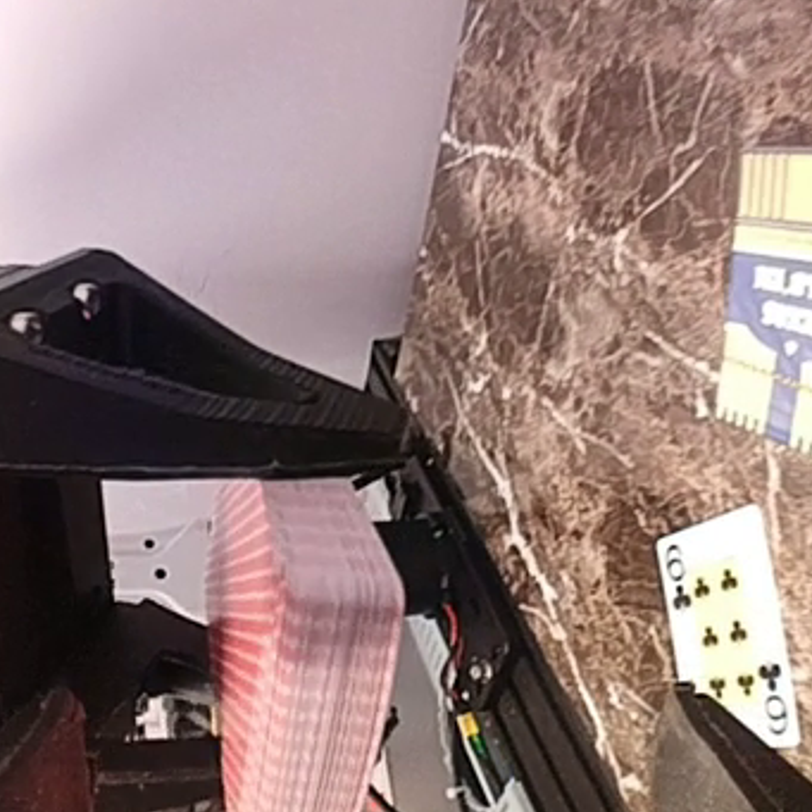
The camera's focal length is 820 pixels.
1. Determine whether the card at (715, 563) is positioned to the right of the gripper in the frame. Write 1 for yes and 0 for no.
1
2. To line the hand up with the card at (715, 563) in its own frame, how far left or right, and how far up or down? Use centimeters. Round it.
Move the gripper 13 cm to the right and 11 cm down.
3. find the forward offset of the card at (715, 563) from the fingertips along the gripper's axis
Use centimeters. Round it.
Still 15 cm.
